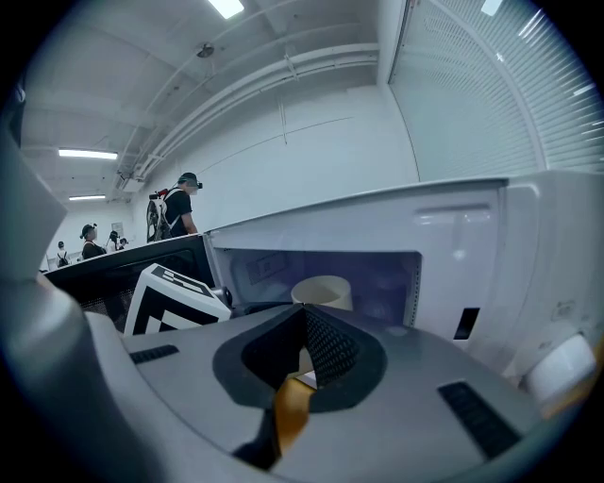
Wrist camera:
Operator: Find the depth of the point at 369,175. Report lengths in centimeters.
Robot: 150.2
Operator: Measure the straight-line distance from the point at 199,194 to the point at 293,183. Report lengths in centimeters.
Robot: 197.4
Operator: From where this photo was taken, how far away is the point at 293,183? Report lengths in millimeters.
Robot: 1798
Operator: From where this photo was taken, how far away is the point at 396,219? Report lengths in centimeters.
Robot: 6.4
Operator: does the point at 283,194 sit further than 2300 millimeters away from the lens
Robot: no
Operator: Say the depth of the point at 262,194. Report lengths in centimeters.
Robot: 194.9
